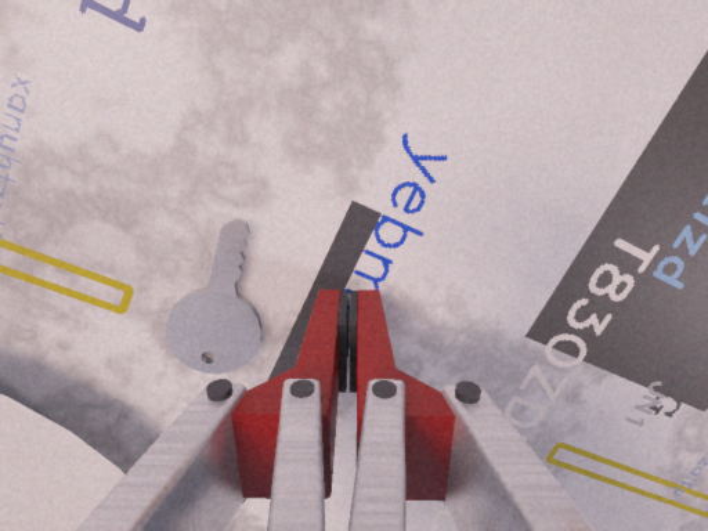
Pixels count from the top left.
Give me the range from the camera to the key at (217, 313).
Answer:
Somewhere near 12.1 centimetres.
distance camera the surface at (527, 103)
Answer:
The camera is 11.4 centimetres from the surface at (527, 103).
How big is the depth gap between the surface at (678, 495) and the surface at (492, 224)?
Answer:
Close to 4.2 centimetres.
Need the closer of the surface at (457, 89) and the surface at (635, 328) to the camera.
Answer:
The surface at (457, 89) is closer.
